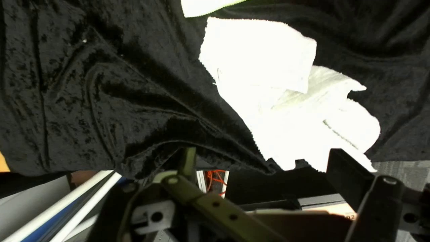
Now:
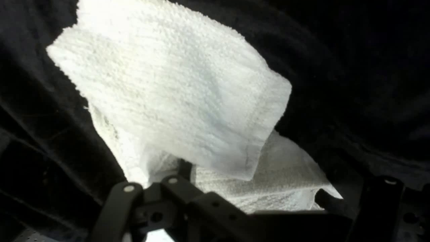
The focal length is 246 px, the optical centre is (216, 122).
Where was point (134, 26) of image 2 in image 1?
[234, 33]
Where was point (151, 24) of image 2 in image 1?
[241, 30]
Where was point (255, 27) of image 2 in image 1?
[289, 17]
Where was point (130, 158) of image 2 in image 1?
[244, 100]
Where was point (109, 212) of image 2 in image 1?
on the gripper
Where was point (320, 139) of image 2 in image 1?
[339, 62]
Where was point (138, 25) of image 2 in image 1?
[236, 32]
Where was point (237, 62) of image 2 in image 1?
[285, 35]
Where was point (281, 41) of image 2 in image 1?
[304, 19]
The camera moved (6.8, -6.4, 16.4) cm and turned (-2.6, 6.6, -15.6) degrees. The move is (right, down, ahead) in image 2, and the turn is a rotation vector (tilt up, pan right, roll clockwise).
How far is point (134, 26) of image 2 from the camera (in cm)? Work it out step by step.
Match in image 1: (234, 33)
Lens distortion: small
Without the rotation = (234, 33) rotated by (2.6, -6.6, 15.6) degrees = (231, 25)
Parallax in x = 231 - 134 = 97 px
Pixels from centre = 231 - 216 = 15 px
Depth = (focal length * move right - pixels from centre * move ahead) / parallax = (246 * 6.8 - 15 * 16.4) / 97 = (1672.8 - 246) / 97 = 1426.8 / 97 = 14.7 cm
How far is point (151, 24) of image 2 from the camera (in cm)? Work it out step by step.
Match in image 1: (241, 30)
Lens distortion: small
Without the rotation = (241, 30) rotated by (2.6, -6.6, 15.6) degrees = (239, 25)
Parallax in x = 239 - 151 = 88 px
Pixels from centre = 239 - 216 = 23 px
Depth = (focal length * move right - pixels from centre * move ahead) / parallax = (246 * 6.8 - 23 * 16.4) / 88 = (1672.8 - 377.2) / 88 = 1295.6 / 88 = 14.7 cm
